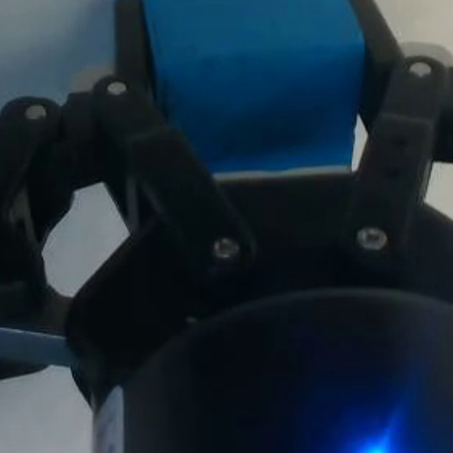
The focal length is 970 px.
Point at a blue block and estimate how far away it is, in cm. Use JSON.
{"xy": [253, 24], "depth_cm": 22.4}
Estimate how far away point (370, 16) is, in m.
0.22
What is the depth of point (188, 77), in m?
0.22
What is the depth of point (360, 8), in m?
0.23
